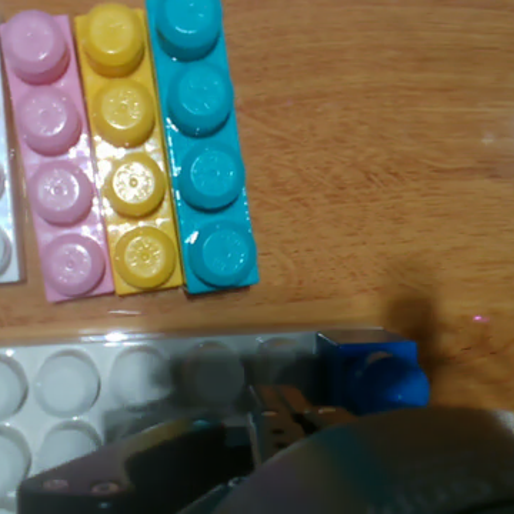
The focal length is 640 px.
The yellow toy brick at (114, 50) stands 3.8 cm high.
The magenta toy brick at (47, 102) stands 3.7 cm high.
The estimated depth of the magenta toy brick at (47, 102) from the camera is 27.3 cm.
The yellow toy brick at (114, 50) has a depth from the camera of 27.2 cm.
